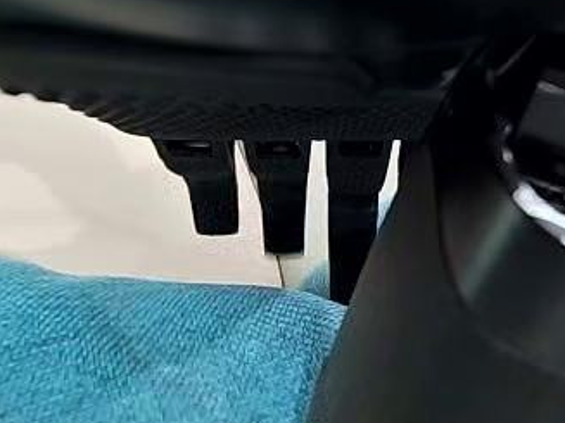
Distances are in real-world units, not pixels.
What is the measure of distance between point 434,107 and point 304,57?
0.020m

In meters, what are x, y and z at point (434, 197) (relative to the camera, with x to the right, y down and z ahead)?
(0.020, -0.002, 0.068)

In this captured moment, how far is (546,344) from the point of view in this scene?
0.197 feet

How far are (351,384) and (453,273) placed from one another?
0.030 metres

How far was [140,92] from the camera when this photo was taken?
2.71 inches

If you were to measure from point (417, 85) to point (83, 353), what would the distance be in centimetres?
11.1

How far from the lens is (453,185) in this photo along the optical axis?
6.5cm

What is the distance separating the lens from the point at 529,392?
0.063 meters

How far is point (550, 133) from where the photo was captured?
2.36 inches

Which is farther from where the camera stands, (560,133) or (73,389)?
(73,389)

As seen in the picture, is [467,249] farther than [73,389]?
No

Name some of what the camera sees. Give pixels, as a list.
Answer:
- teal cloth (87, 416)

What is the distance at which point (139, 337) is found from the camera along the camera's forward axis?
0.140 metres

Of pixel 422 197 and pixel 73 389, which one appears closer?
pixel 422 197

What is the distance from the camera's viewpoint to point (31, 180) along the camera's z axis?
0.205m

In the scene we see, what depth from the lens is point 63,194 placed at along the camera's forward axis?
0.694 ft

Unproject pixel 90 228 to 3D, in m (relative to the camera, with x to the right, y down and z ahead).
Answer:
(-0.073, 0.006, 0.214)
